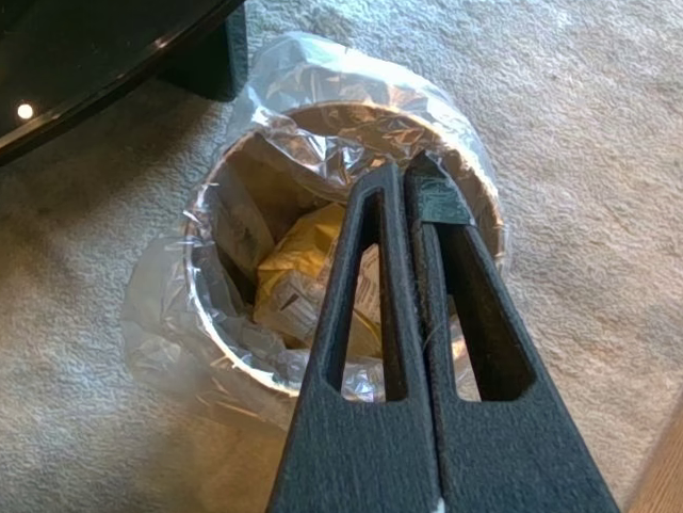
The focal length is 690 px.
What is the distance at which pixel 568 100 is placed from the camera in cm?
74.8

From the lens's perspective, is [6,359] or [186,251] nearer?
[186,251]

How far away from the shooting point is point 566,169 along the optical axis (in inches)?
28.66

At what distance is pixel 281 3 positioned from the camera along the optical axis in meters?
0.789

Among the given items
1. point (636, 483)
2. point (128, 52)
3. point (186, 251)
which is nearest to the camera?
point (128, 52)

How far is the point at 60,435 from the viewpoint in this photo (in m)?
0.684

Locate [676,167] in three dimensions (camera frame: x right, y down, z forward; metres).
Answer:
(0.362, -0.096, 0.720)

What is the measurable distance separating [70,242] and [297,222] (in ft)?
1.262

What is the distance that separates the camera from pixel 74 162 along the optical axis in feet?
2.475

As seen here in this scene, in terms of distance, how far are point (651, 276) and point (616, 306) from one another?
0.163 feet

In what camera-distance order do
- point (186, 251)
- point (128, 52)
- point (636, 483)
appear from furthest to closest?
point (636, 483)
point (186, 251)
point (128, 52)

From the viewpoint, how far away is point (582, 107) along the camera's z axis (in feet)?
2.443

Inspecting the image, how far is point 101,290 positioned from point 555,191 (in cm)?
49.6

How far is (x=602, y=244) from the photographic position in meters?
0.704

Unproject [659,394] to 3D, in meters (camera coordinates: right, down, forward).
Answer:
(0.312, 0.135, 0.667)

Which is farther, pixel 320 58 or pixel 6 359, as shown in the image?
pixel 6 359

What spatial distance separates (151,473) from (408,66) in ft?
1.678

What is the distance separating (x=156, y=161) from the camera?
754mm

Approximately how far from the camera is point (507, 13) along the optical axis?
77.7cm

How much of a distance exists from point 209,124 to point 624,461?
0.555 metres

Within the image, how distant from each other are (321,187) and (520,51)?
444 mm

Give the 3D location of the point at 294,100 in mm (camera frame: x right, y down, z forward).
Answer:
(-29, -98, 420)

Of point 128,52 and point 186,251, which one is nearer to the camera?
point 128,52
